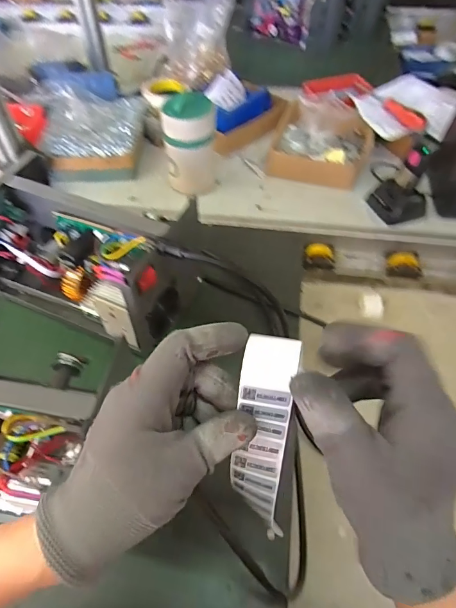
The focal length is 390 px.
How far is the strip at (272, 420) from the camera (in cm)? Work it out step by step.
Edge pixels: (291, 338), (270, 538)
Real size ≈ 11.9 cm
Apparent size = sqrt((291 - 270)^2 + (538 - 338)^2) = 201 px
Depth = focal length * real size / apparent size = 390 * 11.9 / 201 = 23.1 cm
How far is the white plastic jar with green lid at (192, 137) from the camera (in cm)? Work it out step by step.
Edge pixels: (187, 91), (192, 197)
Real size ≈ 19.7 cm
Apparent size = sqrt((192 - 187)^2 + (197 - 91)^2) = 106 px
Depth = focal length * real size / apparent size = 390 * 19.7 / 106 = 72.5 cm
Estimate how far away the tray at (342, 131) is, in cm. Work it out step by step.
Edge pixels: (276, 130), (373, 147)
Real size ≈ 20.6 cm
Apparent size = sqrt((373 - 276)^2 + (147 - 130)^2) = 98 px
Depth = focal length * real size / apparent size = 390 * 20.6 / 98 = 82.0 cm
